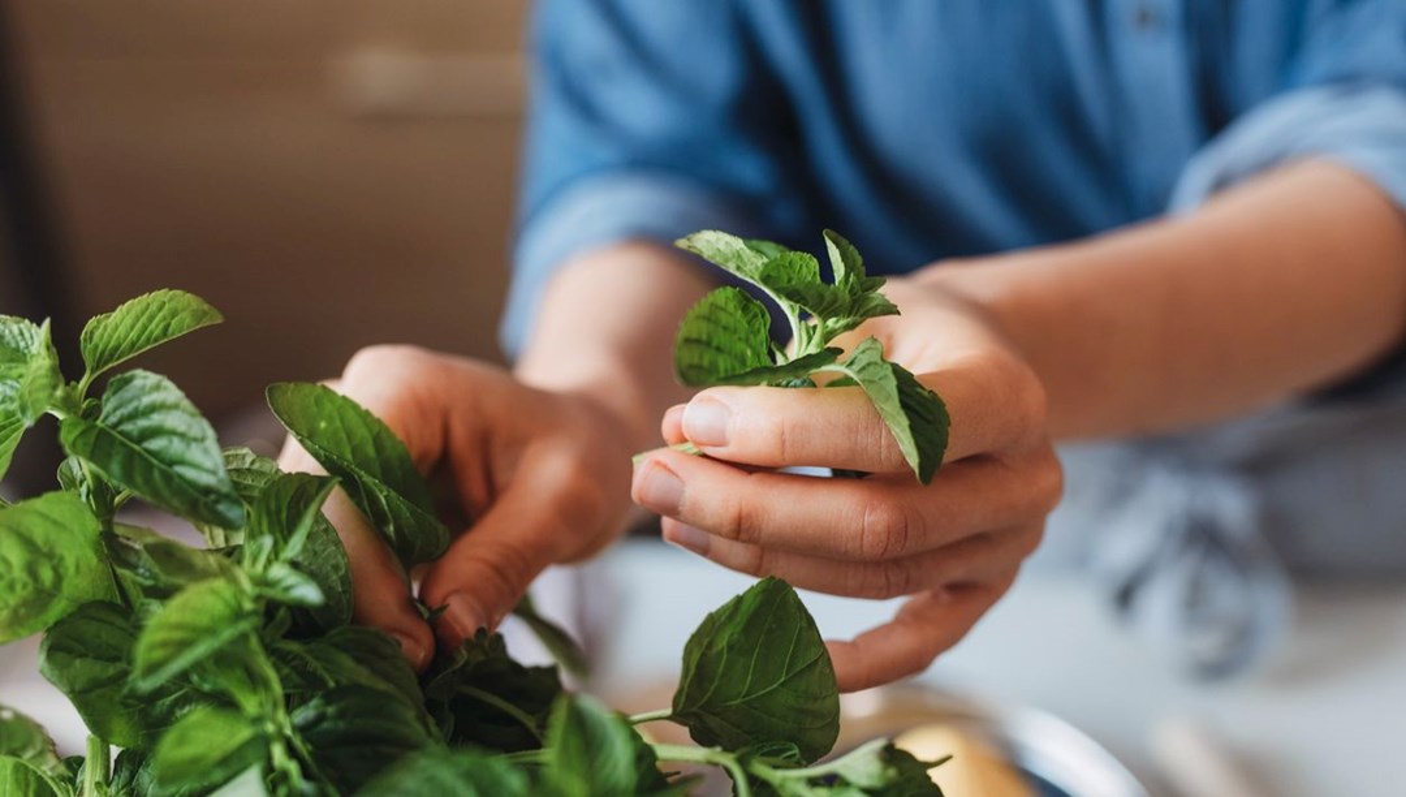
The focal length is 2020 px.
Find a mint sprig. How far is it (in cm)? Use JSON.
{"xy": [814, 328], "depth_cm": 48.7}
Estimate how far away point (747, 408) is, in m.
0.496
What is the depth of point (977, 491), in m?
0.545
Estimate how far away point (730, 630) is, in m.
0.478
